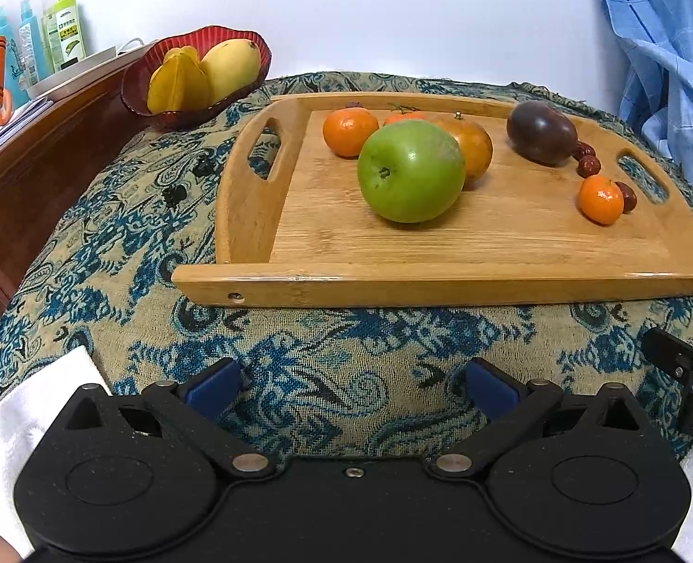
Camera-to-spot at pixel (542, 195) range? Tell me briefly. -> Roughly 22.2 cm.
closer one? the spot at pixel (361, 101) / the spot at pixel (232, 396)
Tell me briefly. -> The spot at pixel (232, 396) is nearer the lens.
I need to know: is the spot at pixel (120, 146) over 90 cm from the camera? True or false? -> False.
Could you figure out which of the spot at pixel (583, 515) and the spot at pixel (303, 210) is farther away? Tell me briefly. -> Looks like the spot at pixel (303, 210).
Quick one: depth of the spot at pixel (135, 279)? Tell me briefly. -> The depth is 19.5 cm.
